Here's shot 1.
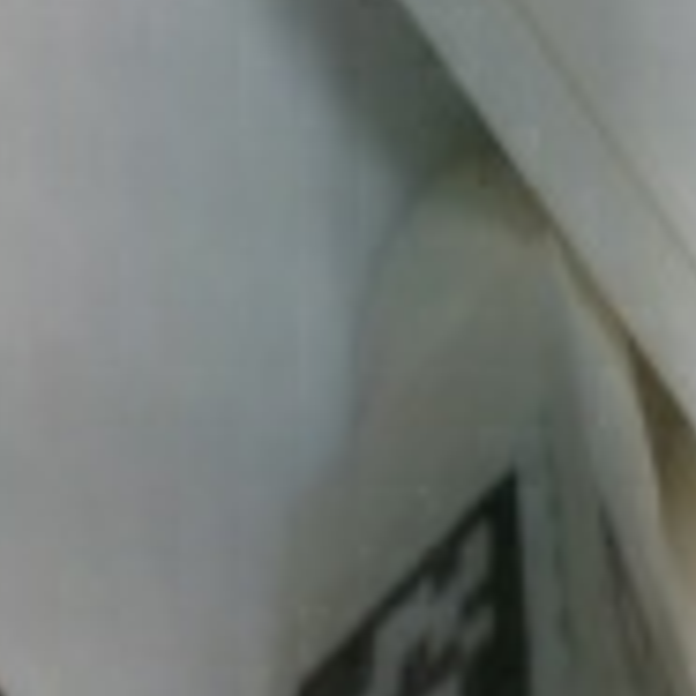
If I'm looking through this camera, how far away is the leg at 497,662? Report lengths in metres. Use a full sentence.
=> From the lens, the leg at 497,662 is about 0.078 m away.
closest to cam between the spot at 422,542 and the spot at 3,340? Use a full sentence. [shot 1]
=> The spot at 422,542 and the spot at 3,340 differ in depth, and the closer of them is the spot at 422,542.
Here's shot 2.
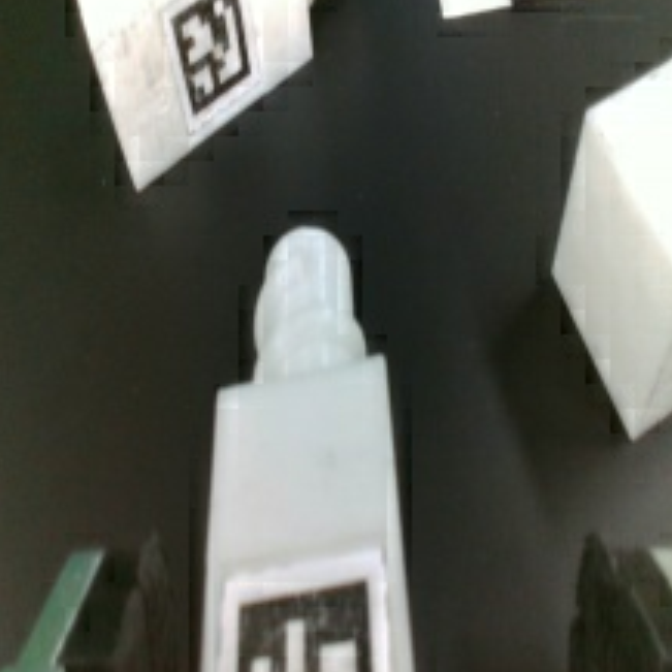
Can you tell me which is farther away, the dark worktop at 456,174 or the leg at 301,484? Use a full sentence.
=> Between the dark worktop at 456,174 and the leg at 301,484, the object deeper in the scene is the dark worktop.
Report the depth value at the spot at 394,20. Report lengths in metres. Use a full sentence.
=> The z-distance from the camera to the spot at 394,20 is 0.176 m.
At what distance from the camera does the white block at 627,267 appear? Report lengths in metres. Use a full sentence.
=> The white block at 627,267 has a depth from the camera of 0.100 m.
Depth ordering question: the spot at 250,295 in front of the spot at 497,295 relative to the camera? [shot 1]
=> No.
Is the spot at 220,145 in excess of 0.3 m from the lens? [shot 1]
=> No.
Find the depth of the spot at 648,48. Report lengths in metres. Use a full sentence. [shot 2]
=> The spot at 648,48 sits 0.156 m from the camera.
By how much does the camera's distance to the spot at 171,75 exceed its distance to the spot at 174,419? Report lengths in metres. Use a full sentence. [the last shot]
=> From the viewpoint, the spot at 171,75 is farther than the spot at 174,419 by approximately 0.025 m.
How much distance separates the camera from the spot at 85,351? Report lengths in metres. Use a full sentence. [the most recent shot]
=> The spot at 85,351 has a depth from the camera of 0.138 m.
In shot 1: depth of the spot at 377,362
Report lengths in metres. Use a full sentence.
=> The z-distance from the camera to the spot at 377,362 is 0.129 m.
